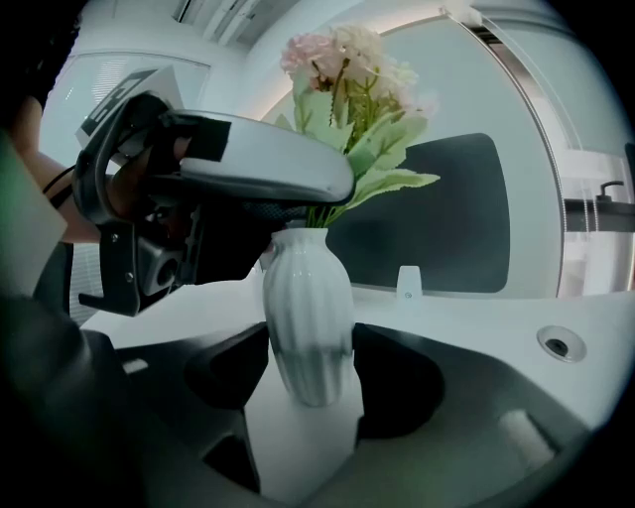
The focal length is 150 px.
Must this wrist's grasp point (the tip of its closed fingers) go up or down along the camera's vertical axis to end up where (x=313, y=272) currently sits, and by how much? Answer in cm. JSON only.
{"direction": "up", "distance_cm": 4.3}

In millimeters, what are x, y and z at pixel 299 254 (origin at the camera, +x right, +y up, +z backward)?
(-10, -1, -79)

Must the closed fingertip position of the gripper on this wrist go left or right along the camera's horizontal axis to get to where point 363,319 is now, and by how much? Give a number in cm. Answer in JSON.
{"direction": "right", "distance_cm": 7.1}

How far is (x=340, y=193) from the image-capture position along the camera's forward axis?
63mm

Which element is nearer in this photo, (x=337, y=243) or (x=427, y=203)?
(x=427, y=203)

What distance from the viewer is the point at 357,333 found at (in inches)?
3.29

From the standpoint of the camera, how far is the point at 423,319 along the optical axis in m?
0.162

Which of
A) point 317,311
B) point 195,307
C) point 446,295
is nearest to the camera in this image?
point 317,311

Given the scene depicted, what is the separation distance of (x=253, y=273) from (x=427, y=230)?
0.562 m

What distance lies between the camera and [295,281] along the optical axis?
7.5 centimetres

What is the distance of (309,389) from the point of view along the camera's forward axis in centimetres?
7.5

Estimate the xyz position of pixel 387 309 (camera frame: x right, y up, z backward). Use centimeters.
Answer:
(10.7, -8.7, -20.7)

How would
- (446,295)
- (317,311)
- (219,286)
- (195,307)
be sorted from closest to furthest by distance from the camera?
(317,311) → (446,295) → (195,307) → (219,286)

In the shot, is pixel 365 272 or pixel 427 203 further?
pixel 365 272

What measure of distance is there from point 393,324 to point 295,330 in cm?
15.2

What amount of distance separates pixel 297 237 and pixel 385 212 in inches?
8.33

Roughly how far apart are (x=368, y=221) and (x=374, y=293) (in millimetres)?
136

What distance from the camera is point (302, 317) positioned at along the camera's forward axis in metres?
0.073

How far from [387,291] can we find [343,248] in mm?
122

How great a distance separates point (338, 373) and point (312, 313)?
0.154 feet

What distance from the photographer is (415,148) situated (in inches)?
7.20

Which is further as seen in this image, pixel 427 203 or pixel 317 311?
pixel 427 203

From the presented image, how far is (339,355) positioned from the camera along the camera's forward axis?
77 mm

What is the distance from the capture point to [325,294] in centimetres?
7.5

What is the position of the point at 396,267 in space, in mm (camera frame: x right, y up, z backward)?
(137, -27, -242)

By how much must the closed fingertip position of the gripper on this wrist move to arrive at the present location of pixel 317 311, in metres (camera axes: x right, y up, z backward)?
(0.007, 0.023, 0.034)

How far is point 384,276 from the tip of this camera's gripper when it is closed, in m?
0.202
